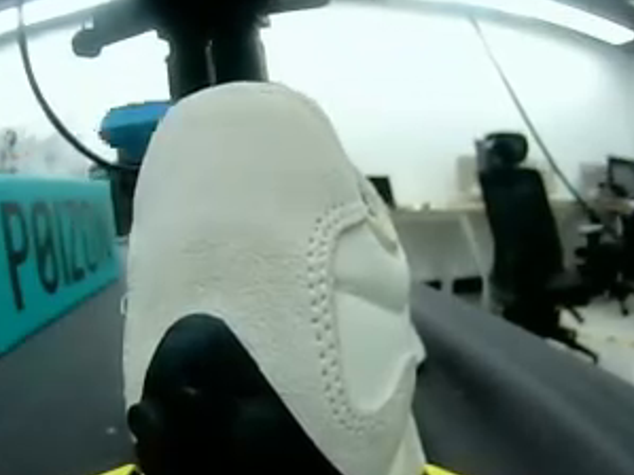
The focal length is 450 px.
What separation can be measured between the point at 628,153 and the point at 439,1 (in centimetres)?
245.7

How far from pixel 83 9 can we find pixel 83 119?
92.1 cm

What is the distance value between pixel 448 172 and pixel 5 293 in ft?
11.120

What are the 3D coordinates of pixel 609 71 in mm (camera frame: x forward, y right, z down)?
(3733, 3040, -1863)

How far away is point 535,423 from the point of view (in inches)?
6.38

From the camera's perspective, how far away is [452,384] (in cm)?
20.9

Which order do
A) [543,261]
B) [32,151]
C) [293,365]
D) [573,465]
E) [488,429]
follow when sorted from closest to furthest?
[293,365], [573,465], [488,429], [543,261], [32,151]

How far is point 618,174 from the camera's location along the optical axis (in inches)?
144.41

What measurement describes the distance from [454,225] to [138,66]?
2628 mm

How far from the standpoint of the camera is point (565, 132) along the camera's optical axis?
3.652m

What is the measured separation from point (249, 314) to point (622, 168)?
4782mm

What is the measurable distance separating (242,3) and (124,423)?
0.201m

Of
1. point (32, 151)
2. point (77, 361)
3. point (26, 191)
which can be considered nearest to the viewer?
point (77, 361)

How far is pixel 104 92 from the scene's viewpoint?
2901 mm

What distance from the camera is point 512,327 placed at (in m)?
0.299

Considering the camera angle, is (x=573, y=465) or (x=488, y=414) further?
(x=488, y=414)

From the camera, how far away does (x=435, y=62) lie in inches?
132.25

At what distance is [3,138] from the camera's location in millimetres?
2796

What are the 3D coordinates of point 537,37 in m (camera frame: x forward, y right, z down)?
(3.562, 2.066, -1.953)

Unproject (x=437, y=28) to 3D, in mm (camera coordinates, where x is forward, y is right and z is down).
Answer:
(3357, 1010, -1760)

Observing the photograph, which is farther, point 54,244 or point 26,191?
point 54,244

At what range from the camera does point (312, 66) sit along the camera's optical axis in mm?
3191

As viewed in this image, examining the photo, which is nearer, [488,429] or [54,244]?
[488,429]
